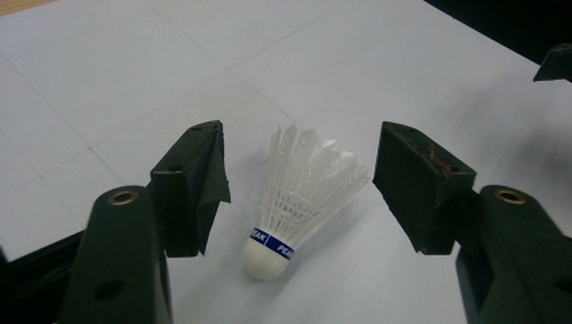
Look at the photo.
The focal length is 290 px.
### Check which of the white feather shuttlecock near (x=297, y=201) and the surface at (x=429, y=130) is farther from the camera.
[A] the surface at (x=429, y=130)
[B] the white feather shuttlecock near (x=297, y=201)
[A] the surface at (x=429, y=130)

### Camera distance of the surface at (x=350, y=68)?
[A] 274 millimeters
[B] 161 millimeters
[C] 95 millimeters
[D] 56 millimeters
[A] 274 millimeters

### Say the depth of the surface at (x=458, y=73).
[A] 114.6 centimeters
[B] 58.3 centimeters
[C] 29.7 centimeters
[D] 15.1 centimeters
[C] 29.7 centimeters

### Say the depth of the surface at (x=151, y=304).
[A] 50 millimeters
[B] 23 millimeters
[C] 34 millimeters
[A] 50 millimeters

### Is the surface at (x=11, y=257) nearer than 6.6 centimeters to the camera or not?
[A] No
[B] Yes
[A] No

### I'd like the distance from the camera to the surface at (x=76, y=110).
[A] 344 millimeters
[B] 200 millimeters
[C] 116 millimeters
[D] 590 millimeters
[B] 200 millimeters

